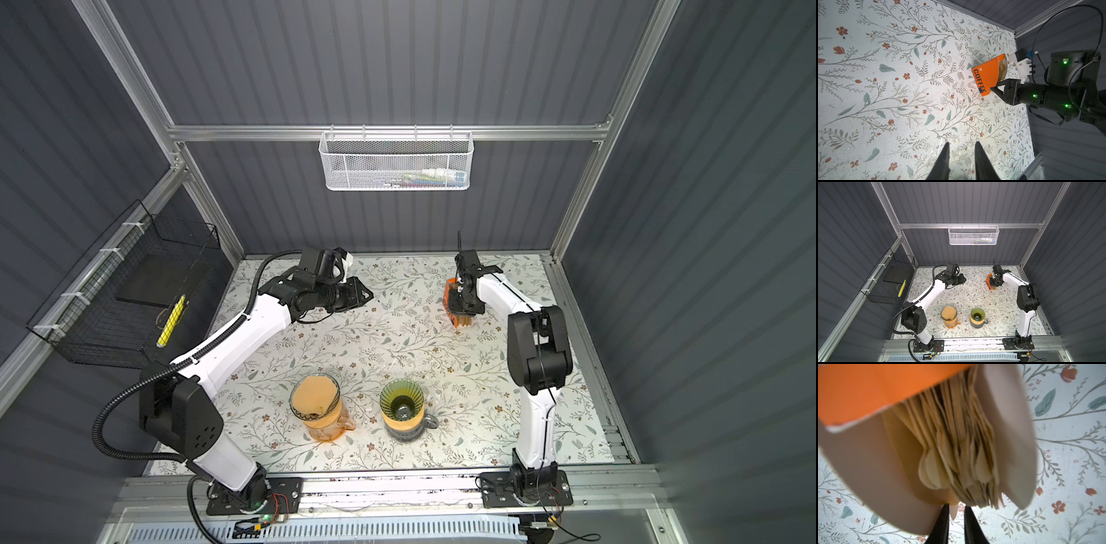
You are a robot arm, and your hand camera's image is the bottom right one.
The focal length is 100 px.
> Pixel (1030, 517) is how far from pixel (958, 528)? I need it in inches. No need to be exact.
approx. 4 in
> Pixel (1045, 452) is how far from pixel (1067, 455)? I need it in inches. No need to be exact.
approx. 1 in
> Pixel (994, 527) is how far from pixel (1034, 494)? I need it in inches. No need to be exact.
approx. 3 in
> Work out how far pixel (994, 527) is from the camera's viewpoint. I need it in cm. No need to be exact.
approx. 15 cm
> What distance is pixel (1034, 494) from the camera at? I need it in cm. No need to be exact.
approx. 13 cm
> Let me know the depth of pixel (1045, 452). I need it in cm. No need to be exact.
approx. 13 cm
